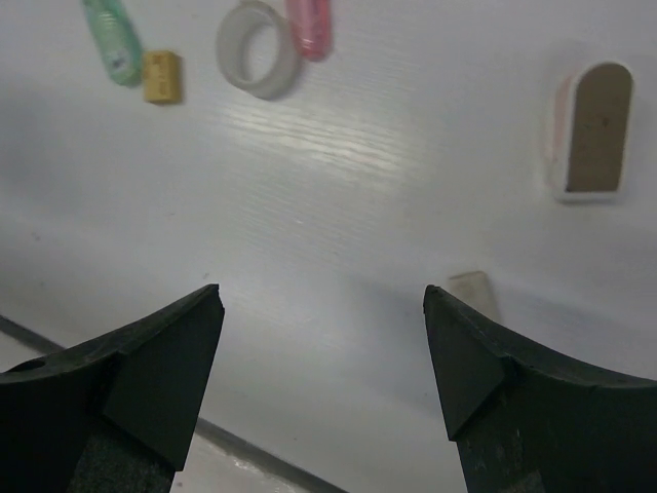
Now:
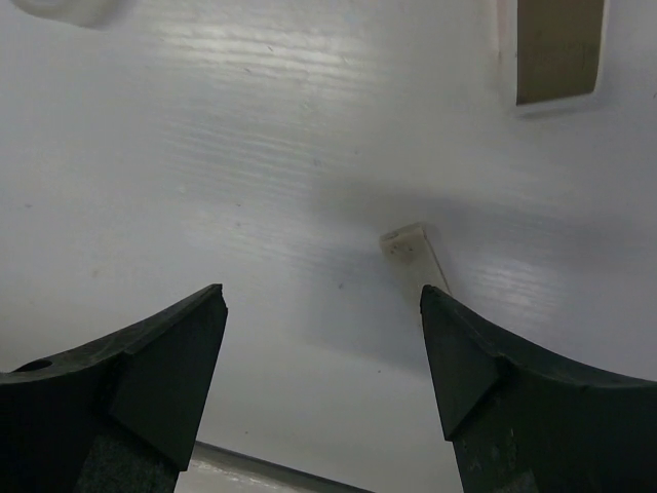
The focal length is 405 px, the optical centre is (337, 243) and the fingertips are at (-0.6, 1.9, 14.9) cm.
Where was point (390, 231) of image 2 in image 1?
[456, 274]
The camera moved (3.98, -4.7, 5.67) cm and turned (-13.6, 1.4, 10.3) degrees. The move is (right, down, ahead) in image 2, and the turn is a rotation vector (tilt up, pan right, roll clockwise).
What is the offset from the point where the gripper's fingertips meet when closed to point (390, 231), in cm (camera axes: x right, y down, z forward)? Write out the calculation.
Match in image 1: (456, 274)
Lens distortion: small
Corrected for the turn = (456, 274) rotated by (13.6, -1.4, -10.3) degrees = (442, 157)
Disparity in y = 157 - 231 = -74 px
Pixels from centre = 157 - 243 = -86 px
Depth = (focal length · move down - pixels from centre · move ahead) / disparity = (405 · (-4.7) - (-86) · 5.67) / (-74) = (-1903.5 - (-487.62)) / (-74) = -1415.88 / (-74) = 19.1 cm
Right of the camera = (x - centre x) · depth / focal length = (390 - 337) · 19.1 / 405 = 2.5 cm
Down from the camera = (y - centre y) · depth / focal length = (231 - 243) · 19.1 / 405 = -0.6 cm
Offset = (right, down, depth) - fingertips = (2.5, -0.6, 19.1) - (-0.6, 1.9, 14.9) = (3.1, -2.5, 4.2) cm
Between the fingers? no
